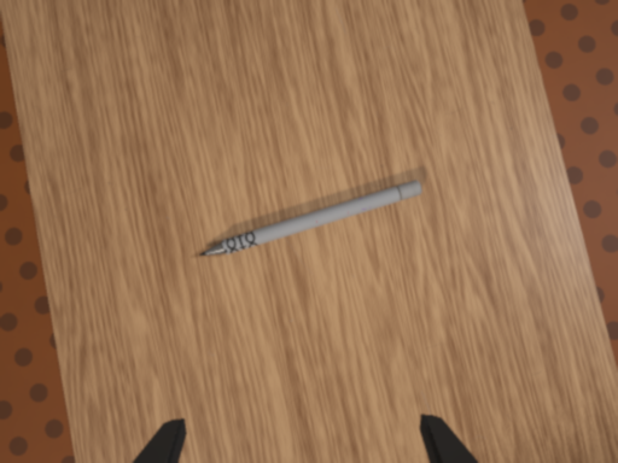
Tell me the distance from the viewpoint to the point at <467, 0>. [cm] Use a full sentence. The point at <467, 0> sits 26.5 cm from the camera.
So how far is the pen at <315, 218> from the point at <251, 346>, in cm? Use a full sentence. In the real scene, the pen at <315, 218> and the point at <251, 346> are separated by 8.0 cm, point to point.
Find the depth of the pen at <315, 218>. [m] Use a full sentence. Relative to the camera, the pen at <315, 218> sits at a depth of 0.248 m.
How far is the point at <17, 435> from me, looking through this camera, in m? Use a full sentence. From where the picture was taken, the point at <17, 435> is about 0.251 m away.
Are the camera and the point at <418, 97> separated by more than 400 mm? No
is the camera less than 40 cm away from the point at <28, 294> Yes
